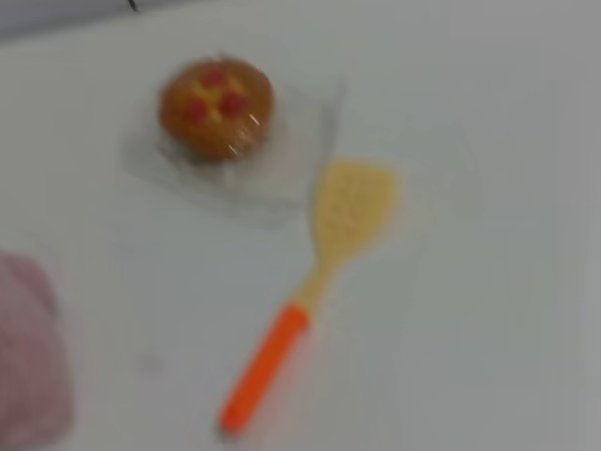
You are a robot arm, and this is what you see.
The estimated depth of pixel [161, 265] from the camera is 50.1 cm.
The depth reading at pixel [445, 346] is 43.8 cm.
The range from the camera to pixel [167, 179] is 53.5 cm.
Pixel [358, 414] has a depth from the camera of 41.6 cm.
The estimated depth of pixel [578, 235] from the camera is 47.1 cm.
